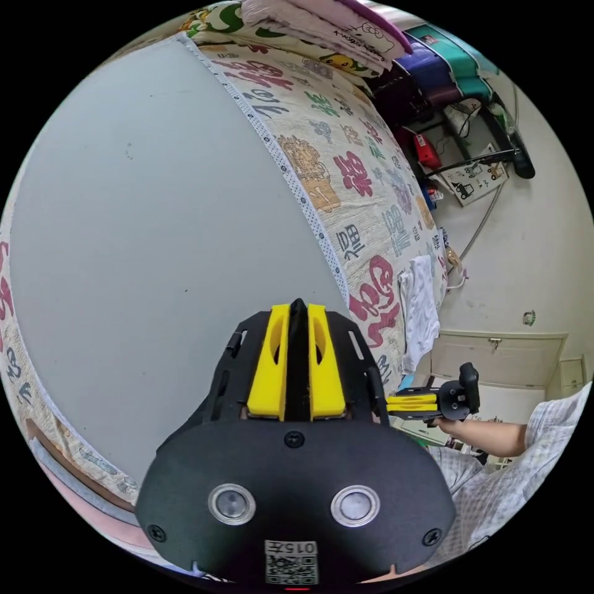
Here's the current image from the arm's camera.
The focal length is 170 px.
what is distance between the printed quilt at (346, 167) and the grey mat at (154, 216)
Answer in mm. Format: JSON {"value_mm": 546}
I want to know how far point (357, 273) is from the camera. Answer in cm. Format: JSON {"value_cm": 46.3}
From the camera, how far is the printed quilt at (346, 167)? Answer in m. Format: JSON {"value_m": 0.447}
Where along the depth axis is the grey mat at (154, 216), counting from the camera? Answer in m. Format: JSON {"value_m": 0.188}
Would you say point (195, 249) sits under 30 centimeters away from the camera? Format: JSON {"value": true}
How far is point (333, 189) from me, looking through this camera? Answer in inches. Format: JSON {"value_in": 16.3}
